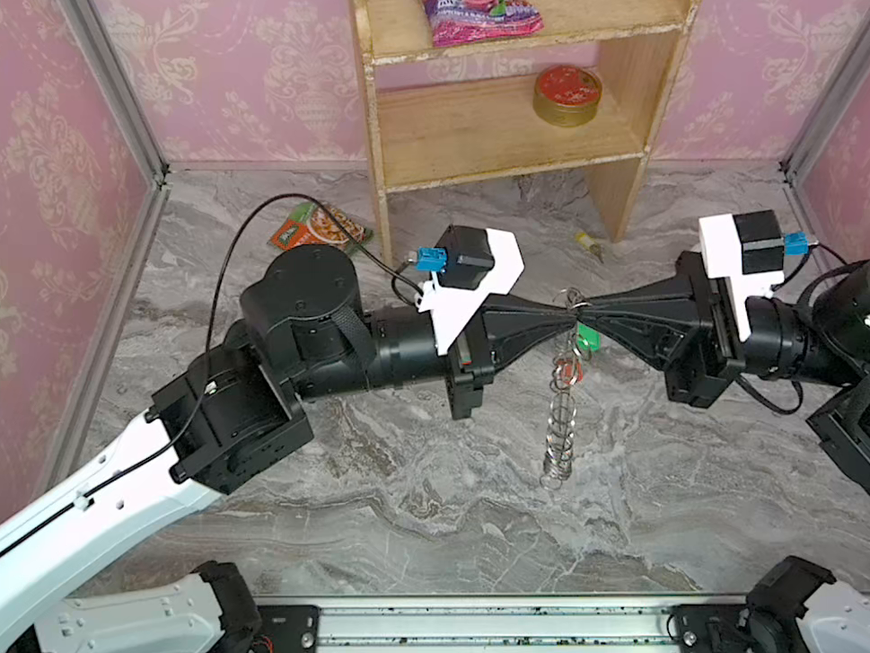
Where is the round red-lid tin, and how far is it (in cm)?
(567, 97), 98.0 cm
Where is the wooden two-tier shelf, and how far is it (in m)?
(569, 58), 1.091 m
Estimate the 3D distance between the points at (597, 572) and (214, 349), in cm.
57.9
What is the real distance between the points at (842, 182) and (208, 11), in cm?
108.6
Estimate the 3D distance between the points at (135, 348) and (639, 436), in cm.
73.8
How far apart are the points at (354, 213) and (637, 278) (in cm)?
48.8
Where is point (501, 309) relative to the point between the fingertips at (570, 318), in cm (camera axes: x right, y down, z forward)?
-5.4, -1.0, -2.4
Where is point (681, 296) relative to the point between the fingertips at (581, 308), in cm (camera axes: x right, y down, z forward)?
6.8, -1.1, -1.9
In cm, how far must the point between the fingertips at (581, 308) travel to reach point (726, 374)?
10.6
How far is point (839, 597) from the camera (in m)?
0.627
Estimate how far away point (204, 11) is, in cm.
103.4
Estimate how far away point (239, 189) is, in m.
1.209
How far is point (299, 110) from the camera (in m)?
1.190
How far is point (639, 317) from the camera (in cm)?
47.6
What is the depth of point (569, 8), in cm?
81.0
